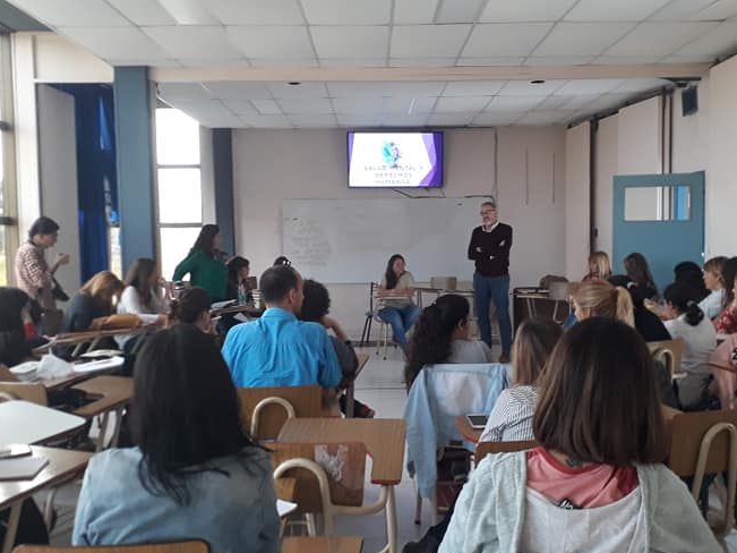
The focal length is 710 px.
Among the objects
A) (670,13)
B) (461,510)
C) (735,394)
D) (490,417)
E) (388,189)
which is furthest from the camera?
(388,189)

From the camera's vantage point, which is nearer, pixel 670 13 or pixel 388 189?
pixel 670 13

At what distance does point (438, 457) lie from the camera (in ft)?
10.2

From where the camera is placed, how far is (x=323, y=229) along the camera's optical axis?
32.7 feet

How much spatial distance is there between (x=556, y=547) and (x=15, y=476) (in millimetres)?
1586

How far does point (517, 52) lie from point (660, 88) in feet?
7.61

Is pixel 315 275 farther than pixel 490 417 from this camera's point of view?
Yes

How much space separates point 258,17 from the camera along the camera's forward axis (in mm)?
4985

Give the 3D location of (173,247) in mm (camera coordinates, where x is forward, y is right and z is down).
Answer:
(9983, -2710, -405)

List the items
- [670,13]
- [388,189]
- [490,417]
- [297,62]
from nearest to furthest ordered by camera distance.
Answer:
1. [490,417]
2. [670,13]
3. [297,62]
4. [388,189]

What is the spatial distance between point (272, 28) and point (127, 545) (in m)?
4.57

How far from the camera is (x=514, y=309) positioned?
372 inches

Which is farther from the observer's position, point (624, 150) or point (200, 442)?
point (624, 150)

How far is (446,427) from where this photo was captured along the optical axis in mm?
3066

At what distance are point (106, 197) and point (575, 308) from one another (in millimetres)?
6453

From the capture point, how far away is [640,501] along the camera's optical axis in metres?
1.21

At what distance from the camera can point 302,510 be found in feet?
6.65

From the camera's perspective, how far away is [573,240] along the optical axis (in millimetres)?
9756

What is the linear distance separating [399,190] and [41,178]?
179 inches

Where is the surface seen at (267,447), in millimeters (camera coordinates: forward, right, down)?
(1993, -280, 476)

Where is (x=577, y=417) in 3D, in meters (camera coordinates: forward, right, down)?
(1.29, 0.39, 0.26)

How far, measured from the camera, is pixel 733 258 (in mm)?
5072

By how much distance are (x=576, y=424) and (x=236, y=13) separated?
4.36m
